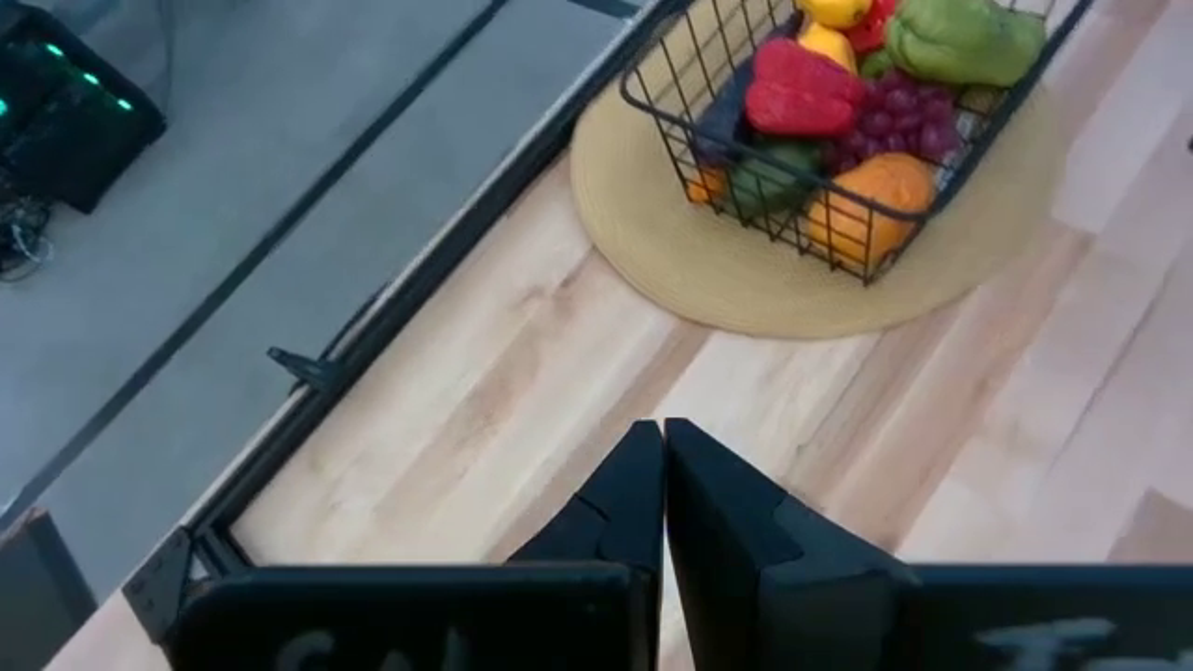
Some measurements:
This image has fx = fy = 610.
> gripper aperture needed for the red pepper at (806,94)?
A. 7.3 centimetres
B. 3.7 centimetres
A. 7.3 centimetres
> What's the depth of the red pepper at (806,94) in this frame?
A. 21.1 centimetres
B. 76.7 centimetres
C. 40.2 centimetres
C. 40.2 centimetres
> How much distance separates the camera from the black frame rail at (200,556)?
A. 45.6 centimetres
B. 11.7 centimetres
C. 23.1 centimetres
A. 45.6 centimetres
